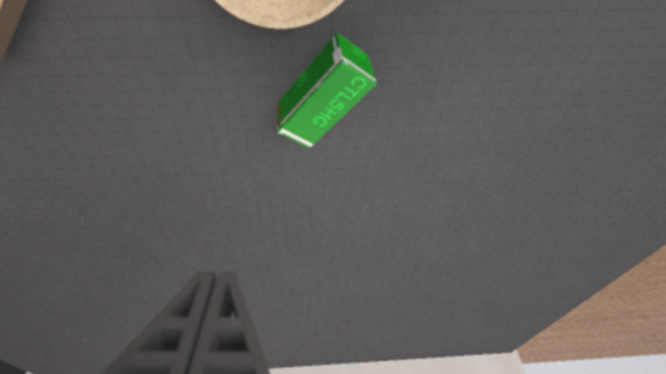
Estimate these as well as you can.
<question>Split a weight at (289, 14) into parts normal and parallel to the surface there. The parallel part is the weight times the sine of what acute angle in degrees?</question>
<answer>77</answer>
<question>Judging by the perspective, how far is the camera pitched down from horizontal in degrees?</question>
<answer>38</answer>
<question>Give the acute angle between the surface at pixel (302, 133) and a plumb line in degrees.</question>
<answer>90</answer>
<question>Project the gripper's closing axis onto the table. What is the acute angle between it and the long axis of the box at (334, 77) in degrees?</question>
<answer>53</answer>
